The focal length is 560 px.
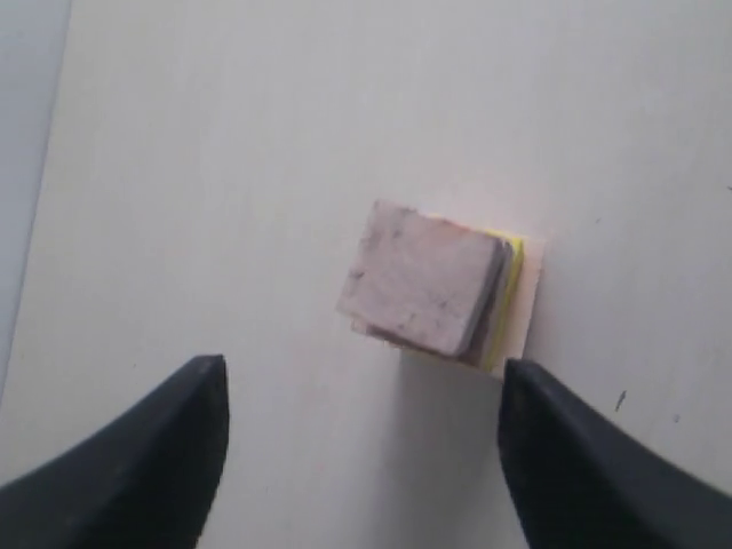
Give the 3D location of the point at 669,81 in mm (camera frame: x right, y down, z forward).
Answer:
(197, -108, 367)

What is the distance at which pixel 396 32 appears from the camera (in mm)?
419

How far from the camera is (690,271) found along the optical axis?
1.159 feet

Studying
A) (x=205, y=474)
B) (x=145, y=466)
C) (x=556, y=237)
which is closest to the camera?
(x=145, y=466)

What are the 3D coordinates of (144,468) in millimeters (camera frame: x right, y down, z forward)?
(-30, 30, 78)

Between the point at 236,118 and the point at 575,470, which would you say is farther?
the point at 236,118

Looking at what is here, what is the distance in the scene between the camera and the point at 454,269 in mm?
163

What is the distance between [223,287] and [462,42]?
9.98 inches

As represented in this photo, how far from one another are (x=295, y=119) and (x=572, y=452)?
380 millimetres

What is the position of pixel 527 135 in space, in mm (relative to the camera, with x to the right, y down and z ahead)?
(112, -78, 387)

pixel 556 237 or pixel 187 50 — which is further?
pixel 187 50

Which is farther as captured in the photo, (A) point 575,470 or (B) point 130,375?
(B) point 130,375

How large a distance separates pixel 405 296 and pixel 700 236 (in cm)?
27.3

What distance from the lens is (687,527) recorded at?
0.06 metres

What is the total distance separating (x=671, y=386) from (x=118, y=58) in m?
0.48

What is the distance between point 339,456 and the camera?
0.40 m

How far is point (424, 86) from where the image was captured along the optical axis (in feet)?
1.34

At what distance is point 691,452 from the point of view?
13.53 inches

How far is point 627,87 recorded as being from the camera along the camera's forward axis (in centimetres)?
37.4

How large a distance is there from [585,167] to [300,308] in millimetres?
221

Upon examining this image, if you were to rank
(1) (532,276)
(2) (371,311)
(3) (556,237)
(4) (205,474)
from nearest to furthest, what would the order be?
(4) (205,474), (2) (371,311), (1) (532,276), (3) (556,237)

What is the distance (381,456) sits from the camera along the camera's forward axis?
391 mm

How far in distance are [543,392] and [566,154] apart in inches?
12.25
